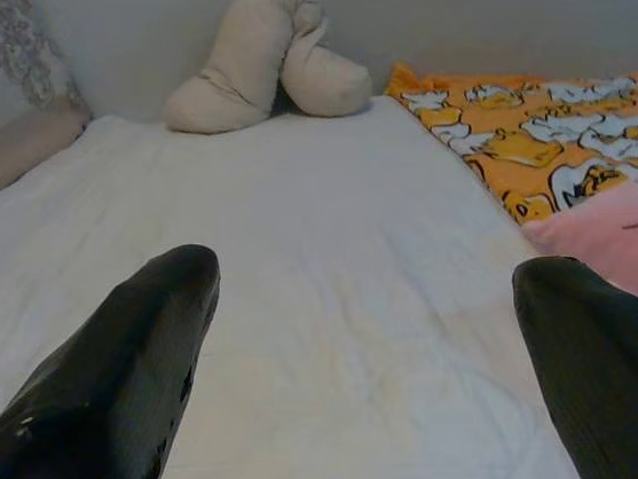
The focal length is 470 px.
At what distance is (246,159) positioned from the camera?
0.88 metres

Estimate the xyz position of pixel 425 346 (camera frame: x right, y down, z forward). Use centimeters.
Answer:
(9.3, 9.4, 40.5)

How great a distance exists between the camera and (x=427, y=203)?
2.169 feet

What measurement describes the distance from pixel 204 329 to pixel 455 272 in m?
0.44

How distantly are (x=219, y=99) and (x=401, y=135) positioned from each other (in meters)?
0.44

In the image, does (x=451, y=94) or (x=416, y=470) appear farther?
(x=451, y=94)

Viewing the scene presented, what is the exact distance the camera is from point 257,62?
107.4 centimetres

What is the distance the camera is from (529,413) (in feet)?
1.09

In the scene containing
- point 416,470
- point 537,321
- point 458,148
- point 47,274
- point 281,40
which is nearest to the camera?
point 537,321

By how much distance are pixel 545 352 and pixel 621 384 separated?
0.02 m

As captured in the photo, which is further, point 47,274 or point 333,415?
point 47,274

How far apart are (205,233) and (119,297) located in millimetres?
576

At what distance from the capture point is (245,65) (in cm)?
107.5

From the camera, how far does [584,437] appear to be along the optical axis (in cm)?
7.3

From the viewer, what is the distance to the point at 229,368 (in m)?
0.40

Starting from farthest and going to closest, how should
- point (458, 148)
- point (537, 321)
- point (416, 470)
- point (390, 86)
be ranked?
point (390, 86), point (458, 148), point (416, 470), point (537, 321)

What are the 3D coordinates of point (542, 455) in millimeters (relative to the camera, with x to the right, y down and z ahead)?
(147, 142, 304)

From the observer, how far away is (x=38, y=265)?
1.955 feet

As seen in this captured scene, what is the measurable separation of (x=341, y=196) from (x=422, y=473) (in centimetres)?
46.4

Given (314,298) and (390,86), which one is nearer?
(314,298)

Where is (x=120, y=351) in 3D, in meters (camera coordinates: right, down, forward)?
(-0.026, 0.015, 0.063)

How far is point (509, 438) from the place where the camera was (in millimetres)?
318

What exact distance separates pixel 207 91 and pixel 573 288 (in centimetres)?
110.8
